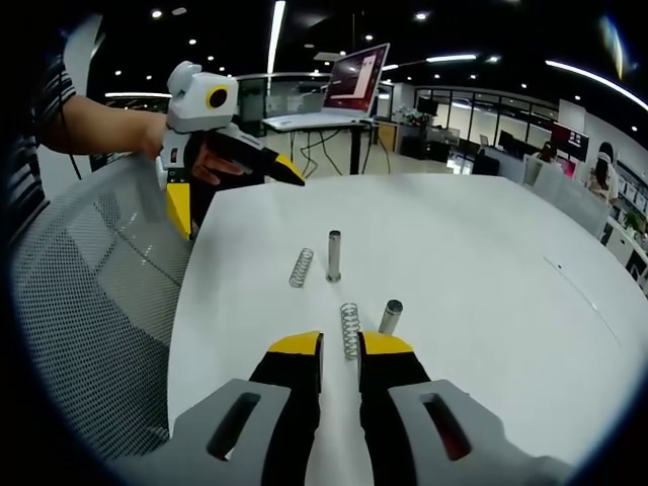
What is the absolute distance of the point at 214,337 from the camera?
0.16 metres

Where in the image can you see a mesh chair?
(92, 305)

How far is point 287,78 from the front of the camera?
14.444ft

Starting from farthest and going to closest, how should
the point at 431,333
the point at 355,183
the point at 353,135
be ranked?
the point at 353,135 > the point at 355,183 > the point at 431,333

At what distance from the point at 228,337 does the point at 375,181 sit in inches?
18.73

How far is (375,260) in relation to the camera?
26.5cm

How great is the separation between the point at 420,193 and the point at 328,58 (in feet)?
18.14

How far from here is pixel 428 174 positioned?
62.2 centimetres

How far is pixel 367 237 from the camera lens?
30.9 centimetres

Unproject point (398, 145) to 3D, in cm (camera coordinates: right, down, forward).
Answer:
(151.7, -218.8, 453.5)

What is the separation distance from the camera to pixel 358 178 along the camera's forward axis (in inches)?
21.16

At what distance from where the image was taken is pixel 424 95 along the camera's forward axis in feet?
15.37

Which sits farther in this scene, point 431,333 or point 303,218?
point 303,218

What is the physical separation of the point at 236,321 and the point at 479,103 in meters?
6.33

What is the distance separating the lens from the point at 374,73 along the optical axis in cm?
45.7

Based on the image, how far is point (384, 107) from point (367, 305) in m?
6.20

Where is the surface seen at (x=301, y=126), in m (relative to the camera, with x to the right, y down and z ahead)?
(-0.077, -0.268, 0.457)

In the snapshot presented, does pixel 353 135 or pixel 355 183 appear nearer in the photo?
pixel 355 183

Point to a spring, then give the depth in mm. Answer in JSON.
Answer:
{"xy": [301, 267], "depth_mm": 241}
